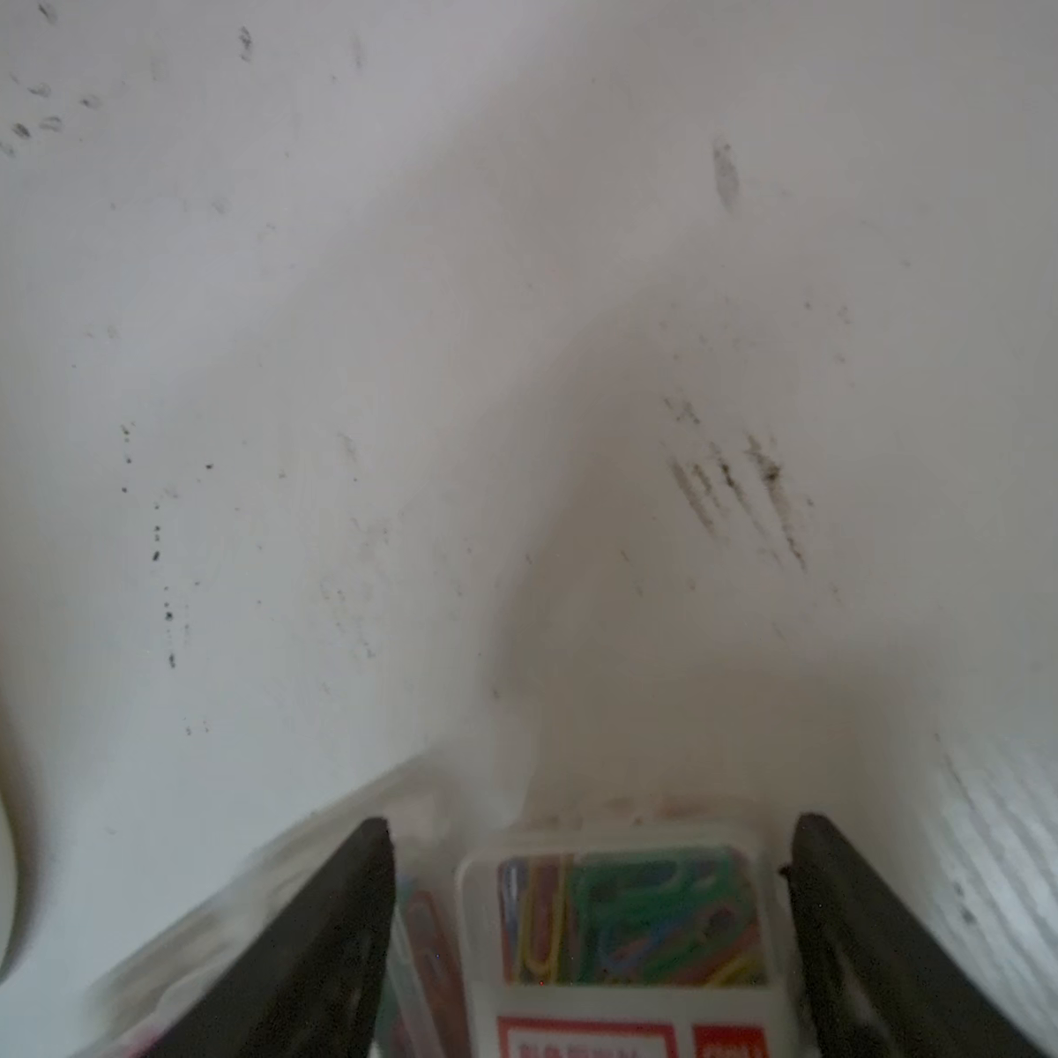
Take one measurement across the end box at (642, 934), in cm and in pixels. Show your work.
Physical span: about 5.7 cm
Edges: (458, 934), (793, 934)
Span in pixels = 793 - 458 = 335 px
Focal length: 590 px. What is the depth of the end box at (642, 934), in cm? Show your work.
Distance from the camera = focal length * physical span / span in pixels = 590 * 5.7 / 335 = 10.0 cm
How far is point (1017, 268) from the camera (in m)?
0.103
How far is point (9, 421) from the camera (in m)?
0.179
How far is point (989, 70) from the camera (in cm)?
10.8
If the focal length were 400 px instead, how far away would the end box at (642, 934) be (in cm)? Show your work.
Distance from the camera = focal length * physical span / span in pixels = 400 * 5.7 / 335 = 6.8 cm
